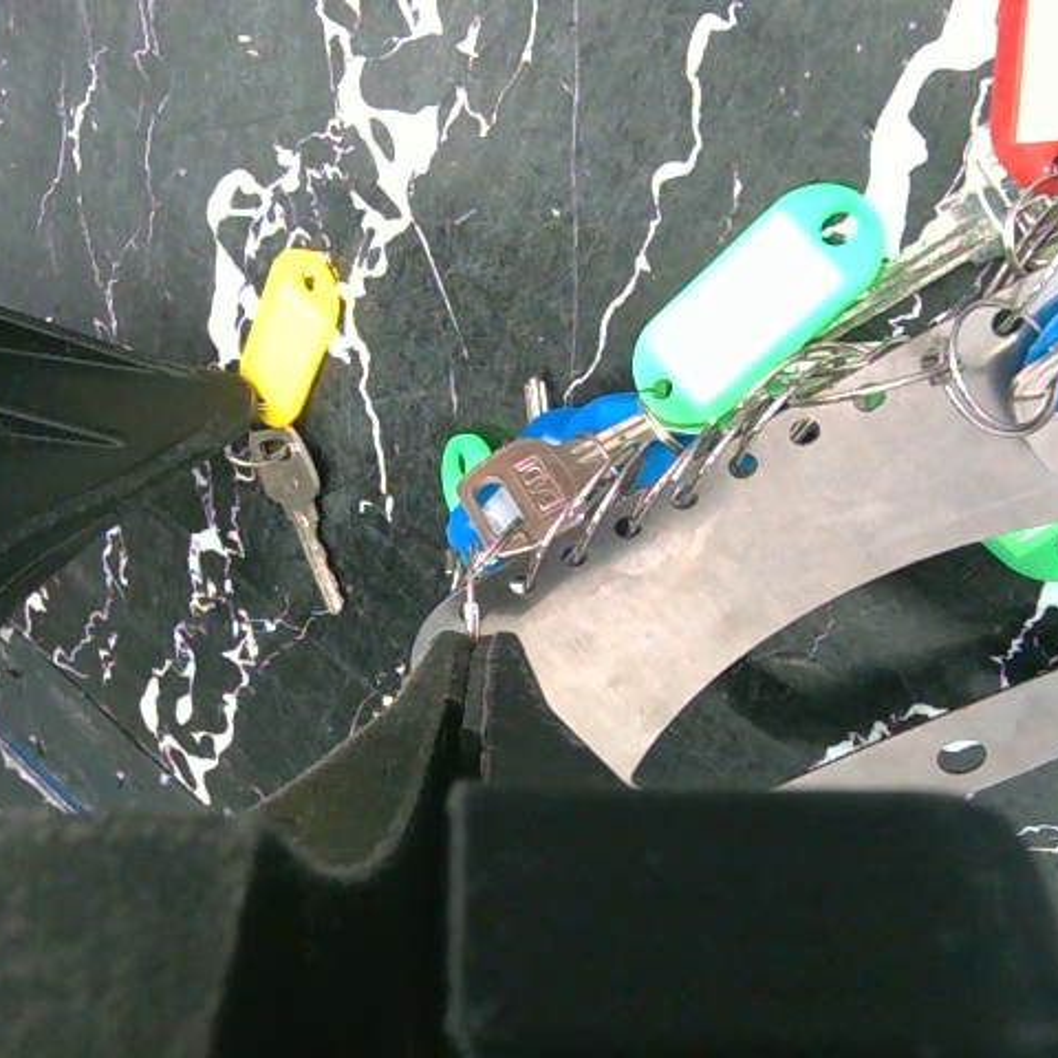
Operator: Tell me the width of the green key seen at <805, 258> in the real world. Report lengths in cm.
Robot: 2.1 cm.
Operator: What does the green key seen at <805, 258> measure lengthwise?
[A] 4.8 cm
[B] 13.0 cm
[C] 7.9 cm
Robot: A
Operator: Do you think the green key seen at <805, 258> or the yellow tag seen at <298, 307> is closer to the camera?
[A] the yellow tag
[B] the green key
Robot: B
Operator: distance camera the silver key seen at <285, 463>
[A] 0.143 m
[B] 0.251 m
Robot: B
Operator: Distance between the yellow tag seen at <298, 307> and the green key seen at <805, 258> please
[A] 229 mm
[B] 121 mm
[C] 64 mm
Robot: B
